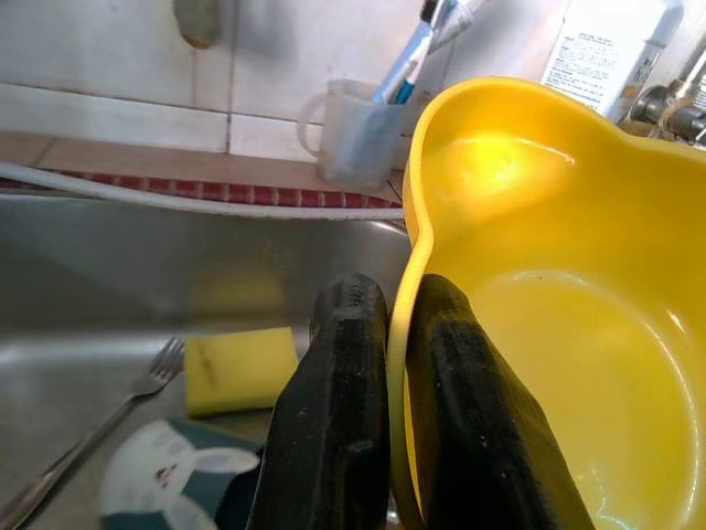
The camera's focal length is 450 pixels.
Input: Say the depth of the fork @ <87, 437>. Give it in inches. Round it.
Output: 13 in
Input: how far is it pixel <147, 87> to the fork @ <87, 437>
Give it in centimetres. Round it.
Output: 27 cm
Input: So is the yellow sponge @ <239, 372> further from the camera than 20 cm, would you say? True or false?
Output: true
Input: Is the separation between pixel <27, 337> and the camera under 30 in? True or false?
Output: true
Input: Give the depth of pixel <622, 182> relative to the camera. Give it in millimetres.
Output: 127 mm
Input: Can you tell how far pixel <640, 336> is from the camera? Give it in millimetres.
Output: 145 mm
